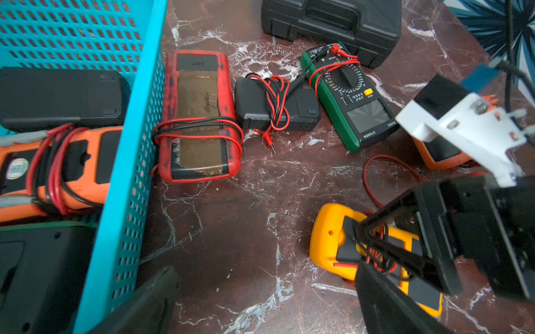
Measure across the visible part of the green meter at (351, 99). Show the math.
Physical size ≈ 16.0 cm
Edge pixels: (322, 46), (375, 142)
Apparent size = √((375 − 322)² + (142 − 46)²) = 110 px
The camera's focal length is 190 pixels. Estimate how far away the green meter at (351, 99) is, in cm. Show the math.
Distance = focal length × physical size ÷ apparent size = 190 × 16.0 ÷ 110 = 27.6 cm
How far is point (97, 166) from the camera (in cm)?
18.0
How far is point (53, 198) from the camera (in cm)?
16.8
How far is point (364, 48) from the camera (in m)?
0.32
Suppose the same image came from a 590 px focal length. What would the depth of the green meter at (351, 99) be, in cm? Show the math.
Distance = focal length × physical size ÷ apparent size = 590 × 16.0 ÷ 110 = 85.8 cm
